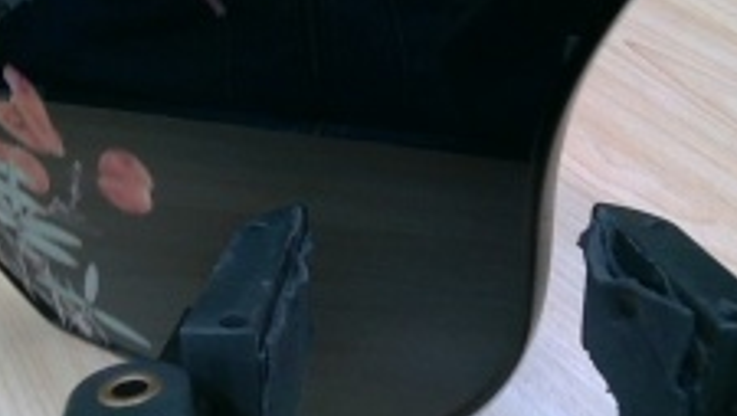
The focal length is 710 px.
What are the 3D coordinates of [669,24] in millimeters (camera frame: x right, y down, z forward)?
(137, -83, 318)

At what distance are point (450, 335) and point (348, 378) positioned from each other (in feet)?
0.12

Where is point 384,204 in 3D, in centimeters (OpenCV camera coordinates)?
(0.3, -0.1, 13.0)

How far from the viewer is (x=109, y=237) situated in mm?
181

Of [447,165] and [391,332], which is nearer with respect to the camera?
[447,165]

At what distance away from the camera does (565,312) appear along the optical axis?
226 mm

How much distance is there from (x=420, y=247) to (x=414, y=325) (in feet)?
0.07

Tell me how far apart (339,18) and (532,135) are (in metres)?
0.04

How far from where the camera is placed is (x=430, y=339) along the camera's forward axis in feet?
0.48

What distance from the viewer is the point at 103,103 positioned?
15.0cm

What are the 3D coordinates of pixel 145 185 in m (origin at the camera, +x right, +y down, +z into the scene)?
(-0.050, -0.005, 0.160)

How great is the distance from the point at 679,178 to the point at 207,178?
187mm

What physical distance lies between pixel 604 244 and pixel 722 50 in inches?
9.83

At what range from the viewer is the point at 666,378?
0.259 ft

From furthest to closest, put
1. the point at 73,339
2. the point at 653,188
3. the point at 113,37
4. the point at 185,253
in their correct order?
the point at 653,188 → the point at 73,339 → the point at 185,253 → the point at 113,37

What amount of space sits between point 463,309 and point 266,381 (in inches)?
2.75

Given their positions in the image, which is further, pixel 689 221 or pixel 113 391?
pixel 689 221

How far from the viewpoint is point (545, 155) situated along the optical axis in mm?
112

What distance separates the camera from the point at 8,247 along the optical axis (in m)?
0.21

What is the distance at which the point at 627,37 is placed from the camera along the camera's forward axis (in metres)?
0.31

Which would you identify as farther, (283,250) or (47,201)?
(47,201)

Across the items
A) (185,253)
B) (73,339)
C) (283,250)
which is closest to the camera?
(283,250)

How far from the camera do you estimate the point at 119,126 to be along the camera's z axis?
0.501ft
